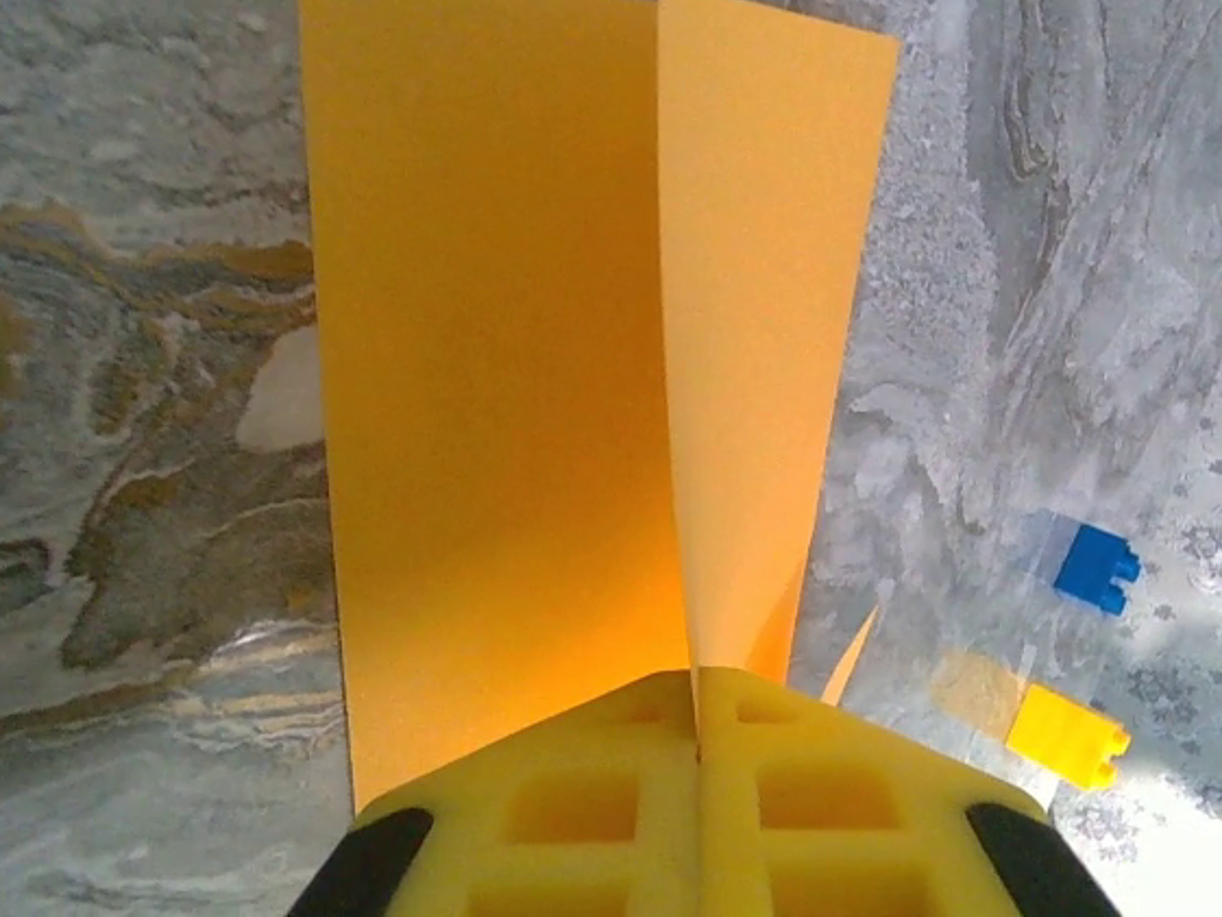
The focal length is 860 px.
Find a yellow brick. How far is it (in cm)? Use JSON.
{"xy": [1066, 730], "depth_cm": 38.2}
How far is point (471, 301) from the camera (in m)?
0.091
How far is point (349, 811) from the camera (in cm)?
10.5
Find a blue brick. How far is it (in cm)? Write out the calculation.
Pixel: (1092, 567)
Edges: (1085, 601), (1116, 534)
Size in the image = sqrt((1116 - 1085)**2 + (601 - 534)**2) = 74 px
Physical size ~ 3.2 cm
Distance = focal length * physical size / size in the image = 860 * 3.2 / 74 = 37.2 cm
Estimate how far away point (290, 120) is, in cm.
7.5
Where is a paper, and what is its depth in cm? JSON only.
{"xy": [495, 353], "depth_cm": 9.5}
